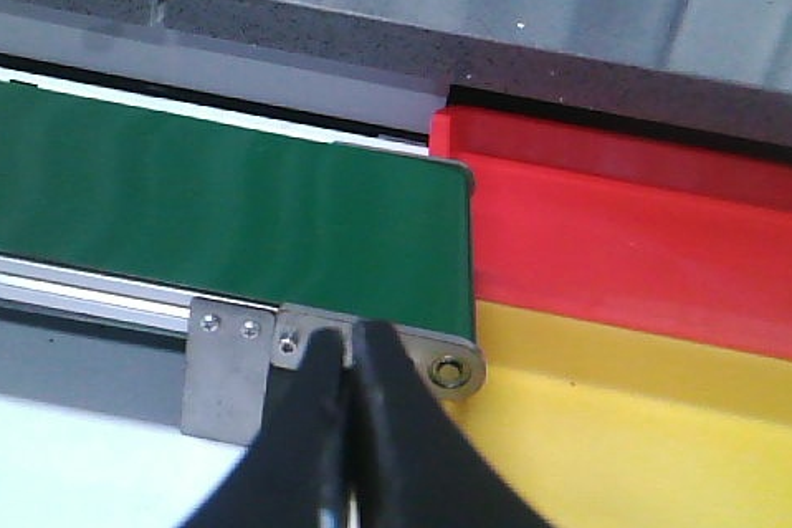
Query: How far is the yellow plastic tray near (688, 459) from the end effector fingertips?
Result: 30.5 cm
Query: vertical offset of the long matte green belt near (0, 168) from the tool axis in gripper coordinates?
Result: down 6.0 cm
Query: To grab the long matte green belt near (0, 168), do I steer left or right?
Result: left
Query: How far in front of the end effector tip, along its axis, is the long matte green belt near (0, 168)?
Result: 24.7 cm
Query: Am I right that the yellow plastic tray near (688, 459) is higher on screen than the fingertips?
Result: no
